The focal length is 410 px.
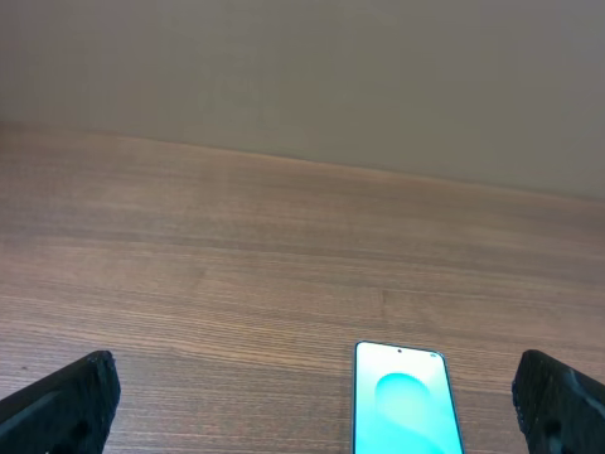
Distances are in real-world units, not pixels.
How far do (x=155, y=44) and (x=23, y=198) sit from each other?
0.838 ft

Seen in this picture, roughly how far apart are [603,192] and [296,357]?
599 millimetres

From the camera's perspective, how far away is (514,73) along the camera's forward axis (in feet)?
1.764

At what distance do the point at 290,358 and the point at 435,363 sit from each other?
10.7 centimetres

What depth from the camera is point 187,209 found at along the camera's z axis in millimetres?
461

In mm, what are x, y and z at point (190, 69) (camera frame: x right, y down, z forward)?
(-151, -213, 561)

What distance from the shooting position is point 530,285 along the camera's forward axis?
0.410 m

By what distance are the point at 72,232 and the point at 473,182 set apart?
1.770ft

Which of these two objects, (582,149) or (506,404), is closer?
(506,404)

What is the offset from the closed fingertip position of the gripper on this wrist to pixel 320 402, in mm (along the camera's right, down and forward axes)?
(9, 84, 177)

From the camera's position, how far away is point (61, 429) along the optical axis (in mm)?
76

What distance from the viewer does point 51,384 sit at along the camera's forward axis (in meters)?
0.074

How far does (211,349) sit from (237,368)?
2.6 cm

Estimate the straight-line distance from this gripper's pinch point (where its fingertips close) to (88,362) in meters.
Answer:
0.048

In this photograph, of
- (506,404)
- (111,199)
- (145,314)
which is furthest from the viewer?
(111,199)

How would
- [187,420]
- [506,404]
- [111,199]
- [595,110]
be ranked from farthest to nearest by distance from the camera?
1. [595,110]
2. [111,199]
3. [506,404]
4. [187,420]

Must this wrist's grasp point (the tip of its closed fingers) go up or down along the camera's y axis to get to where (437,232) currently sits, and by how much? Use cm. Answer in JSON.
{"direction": "up", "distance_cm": 2.7}

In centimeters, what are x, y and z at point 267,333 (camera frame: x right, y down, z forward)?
(-2.7, 8.3, 32.0)

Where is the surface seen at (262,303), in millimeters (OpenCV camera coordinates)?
(-33, 65, 348)

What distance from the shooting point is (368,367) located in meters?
0.288

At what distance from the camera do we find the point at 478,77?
544 millimetres

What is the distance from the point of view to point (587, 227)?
1.768ft

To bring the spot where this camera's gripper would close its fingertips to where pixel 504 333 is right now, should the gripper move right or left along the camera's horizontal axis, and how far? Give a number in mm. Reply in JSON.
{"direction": "right", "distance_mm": 173}

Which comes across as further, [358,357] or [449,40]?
[449,40]

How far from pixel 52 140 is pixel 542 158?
2.320ft

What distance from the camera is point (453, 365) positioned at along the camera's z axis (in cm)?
31.1
